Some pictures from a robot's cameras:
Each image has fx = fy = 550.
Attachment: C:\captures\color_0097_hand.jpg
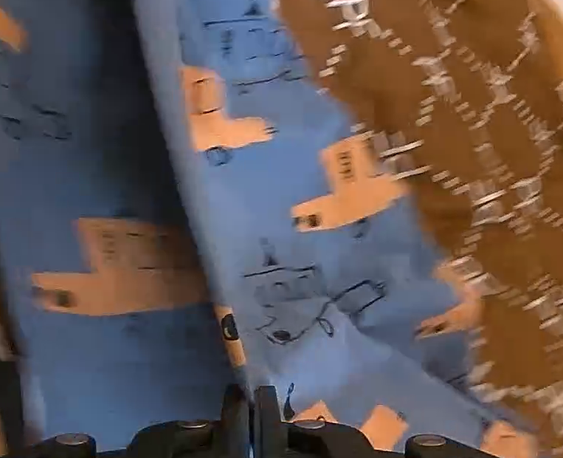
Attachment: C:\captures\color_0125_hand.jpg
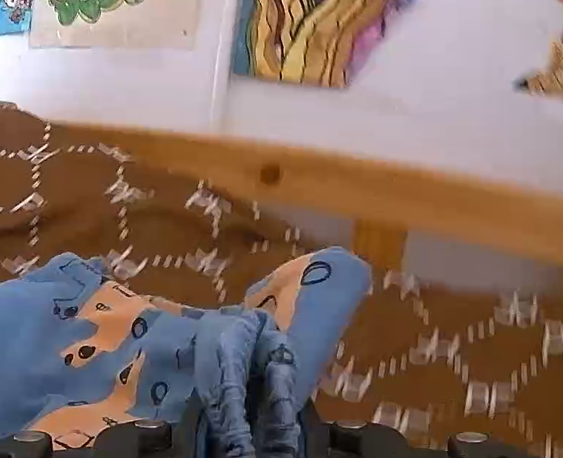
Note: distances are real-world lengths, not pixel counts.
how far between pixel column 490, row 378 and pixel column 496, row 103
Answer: 11 inches
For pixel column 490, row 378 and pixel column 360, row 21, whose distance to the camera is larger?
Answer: pixel column 360, row 21
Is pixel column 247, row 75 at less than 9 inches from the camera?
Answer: no
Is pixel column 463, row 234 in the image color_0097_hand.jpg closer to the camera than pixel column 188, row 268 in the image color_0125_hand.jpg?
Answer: yes
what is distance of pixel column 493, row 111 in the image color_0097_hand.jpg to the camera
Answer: 18 inches
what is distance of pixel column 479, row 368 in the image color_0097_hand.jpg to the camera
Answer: 12 inches
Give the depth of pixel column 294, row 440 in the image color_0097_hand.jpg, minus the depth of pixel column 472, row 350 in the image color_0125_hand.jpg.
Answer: -12 inches
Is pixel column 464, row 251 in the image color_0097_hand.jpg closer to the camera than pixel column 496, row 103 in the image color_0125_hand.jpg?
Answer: yes
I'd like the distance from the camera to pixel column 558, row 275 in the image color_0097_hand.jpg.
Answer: 17 inches
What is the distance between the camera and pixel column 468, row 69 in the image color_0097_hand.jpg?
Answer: 17 inches
